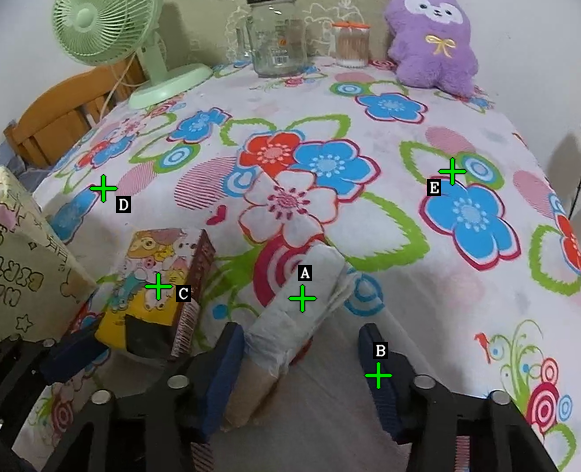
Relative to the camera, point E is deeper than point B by 10.6 cm.
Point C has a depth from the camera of 12.1 cm.
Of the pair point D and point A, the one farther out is point D.
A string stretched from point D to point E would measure 33.6 cm.
